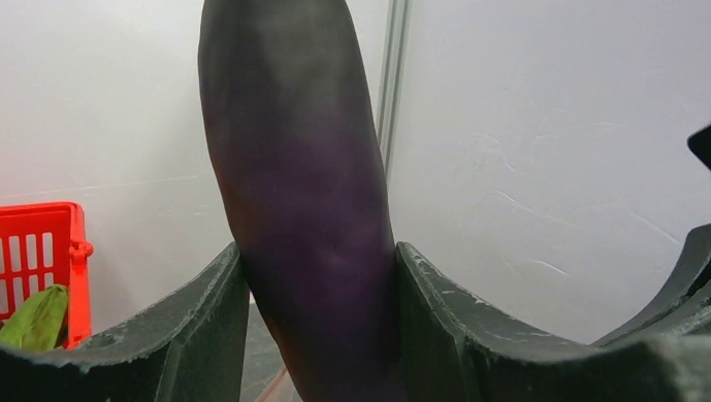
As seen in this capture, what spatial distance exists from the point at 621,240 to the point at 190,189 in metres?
0.600

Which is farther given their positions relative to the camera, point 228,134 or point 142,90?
point 142,90

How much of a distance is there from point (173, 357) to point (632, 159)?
0.615 meters

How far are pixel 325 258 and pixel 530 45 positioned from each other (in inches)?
24.46

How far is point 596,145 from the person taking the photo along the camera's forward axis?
0.585 meters

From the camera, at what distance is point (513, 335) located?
0.250ft

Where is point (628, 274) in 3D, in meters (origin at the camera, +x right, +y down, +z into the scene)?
(0.343, 0.093, 0.576)

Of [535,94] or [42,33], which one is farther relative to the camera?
[535,94]

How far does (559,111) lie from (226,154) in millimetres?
600

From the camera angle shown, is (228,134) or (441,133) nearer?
(228,134)

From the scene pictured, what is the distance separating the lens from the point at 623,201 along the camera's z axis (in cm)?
57.0

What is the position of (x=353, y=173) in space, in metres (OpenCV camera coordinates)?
(-0.001, -0.007, 0.114)

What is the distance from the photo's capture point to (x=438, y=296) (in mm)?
98

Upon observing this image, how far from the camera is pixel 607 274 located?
23.41 inches

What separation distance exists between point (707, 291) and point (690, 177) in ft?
1.451

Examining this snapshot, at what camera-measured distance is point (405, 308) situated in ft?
0.392

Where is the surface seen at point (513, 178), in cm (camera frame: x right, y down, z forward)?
(23.5, -3.3, 68.0)

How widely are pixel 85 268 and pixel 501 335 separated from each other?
16.29 inches

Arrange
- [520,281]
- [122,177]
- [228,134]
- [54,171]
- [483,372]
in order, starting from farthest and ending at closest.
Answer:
[520,281], [122,177], [54,171], [228,134], [483,372]

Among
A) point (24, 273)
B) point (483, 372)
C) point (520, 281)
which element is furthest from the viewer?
point (520, 281)

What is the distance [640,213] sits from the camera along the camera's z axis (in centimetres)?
55.7

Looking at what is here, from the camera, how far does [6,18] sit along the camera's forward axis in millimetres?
478

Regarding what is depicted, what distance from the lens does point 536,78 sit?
634 millimetres
